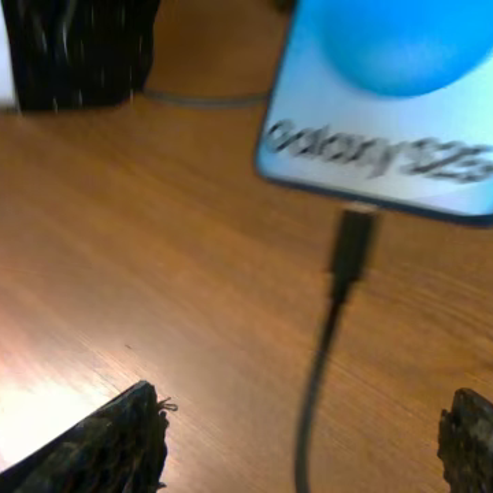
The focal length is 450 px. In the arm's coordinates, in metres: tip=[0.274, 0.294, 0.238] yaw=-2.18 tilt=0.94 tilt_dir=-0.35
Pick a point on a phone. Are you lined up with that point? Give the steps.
Phone: at (415, 77)
Spot straight below the gripper: (425, 450)
Error right in the image ≈ 0.031 m, after correcting for the viewing angle (in raw pixels, the point is left of the landing spot)
Error up in the image ≈ 0.076 m
Image right, in the arm's axes = (cos(yaw), sin(yaw)) = (cos(-2.18), sin(-2.18)) = (-0.572, -0.820)
Image up, in the arm's axes = (-sin(yaw), cos(yaw)) = (0.820, -0.572)
Move = error right × image right + error up × image up = 0.031 × (-0.572, -0.820) + 0.076 × (0.820, -0.572) = (0.045, -0.069) m
New position = tip + move = (0.274, 0.294) + (0.045, -0.069) = (0.319, 0.225) m
Distance to move = √(0.045² + (-0.069)²) = 0.082 m
Lined up (within 0.02 m)? 0.082 ≥ 0.02, so no
